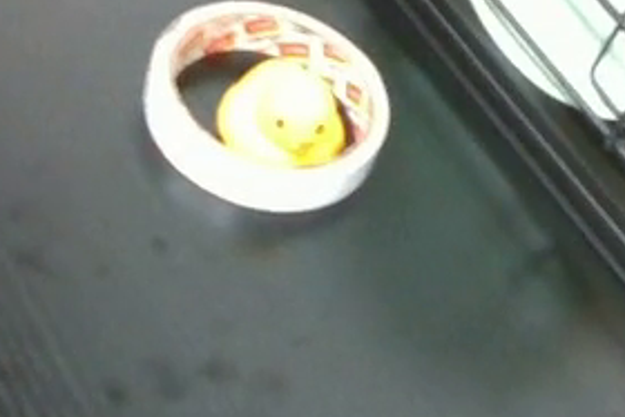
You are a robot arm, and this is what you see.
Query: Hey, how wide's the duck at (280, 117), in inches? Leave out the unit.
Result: 1.9
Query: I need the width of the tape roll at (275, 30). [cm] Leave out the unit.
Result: 9.3
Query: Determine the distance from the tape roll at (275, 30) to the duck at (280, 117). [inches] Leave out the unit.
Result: 2.1
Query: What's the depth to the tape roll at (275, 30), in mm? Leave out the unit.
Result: 547
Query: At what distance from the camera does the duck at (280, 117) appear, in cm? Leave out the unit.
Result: 51.1
